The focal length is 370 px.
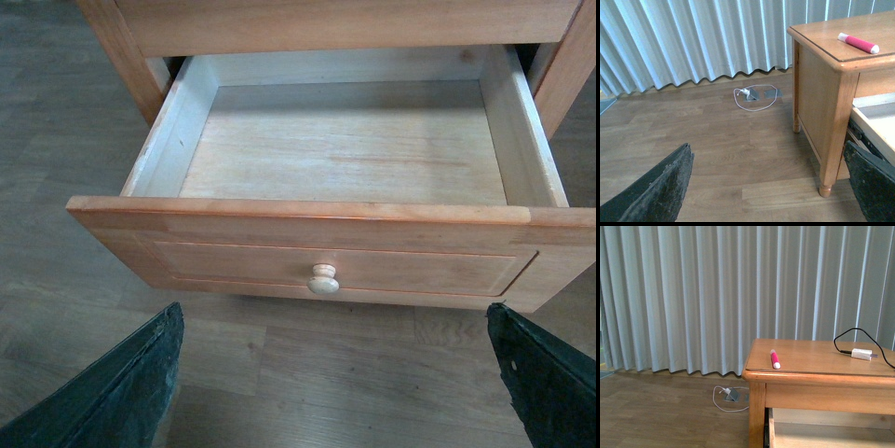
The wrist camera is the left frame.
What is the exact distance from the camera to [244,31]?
0.324m

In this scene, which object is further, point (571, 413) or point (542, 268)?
point (542, 268)

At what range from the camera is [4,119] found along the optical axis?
3.329 ft

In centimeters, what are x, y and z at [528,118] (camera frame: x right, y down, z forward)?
(19.4, -9.3, 30.9)

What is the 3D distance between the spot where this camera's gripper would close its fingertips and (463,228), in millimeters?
161

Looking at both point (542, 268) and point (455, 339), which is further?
point (455, 339)

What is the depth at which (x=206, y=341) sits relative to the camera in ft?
2.017

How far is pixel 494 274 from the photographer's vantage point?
276 mm

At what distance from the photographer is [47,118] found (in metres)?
0.995

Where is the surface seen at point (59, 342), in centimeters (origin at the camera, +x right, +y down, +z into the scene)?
(-41.8, 20.0, 64.4)

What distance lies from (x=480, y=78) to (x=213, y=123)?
325mm

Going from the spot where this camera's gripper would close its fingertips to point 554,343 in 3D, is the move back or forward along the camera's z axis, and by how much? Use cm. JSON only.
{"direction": "back", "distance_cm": 2.0}

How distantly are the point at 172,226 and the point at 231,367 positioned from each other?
15.34 inches

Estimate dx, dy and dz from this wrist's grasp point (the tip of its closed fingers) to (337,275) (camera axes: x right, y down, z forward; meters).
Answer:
(0.024, 0.016, 0.205)

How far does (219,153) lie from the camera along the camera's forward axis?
1.408 feet

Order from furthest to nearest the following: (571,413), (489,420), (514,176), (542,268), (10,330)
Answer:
1. (10,330)
2. (489,420)
3. (514,176)
4. (542,268)
5. (571,413)

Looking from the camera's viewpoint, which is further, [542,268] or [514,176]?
[514,176]

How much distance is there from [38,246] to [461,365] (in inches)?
32.71

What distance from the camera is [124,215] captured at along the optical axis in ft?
0.861

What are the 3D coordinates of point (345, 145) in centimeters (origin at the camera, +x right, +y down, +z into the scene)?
(5.2, -9.4, 41.7)

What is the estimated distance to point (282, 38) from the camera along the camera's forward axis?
12.82 inches

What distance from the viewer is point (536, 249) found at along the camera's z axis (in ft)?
0.787

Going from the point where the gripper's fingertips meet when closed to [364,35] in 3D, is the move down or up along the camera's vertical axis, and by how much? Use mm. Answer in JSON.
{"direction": "up", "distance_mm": 187}

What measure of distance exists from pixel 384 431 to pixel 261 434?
17.7cm

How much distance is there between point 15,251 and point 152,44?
65.5 centimetres

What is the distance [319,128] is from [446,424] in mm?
438

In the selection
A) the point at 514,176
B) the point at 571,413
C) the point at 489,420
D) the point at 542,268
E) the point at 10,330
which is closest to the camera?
the point at 571,413
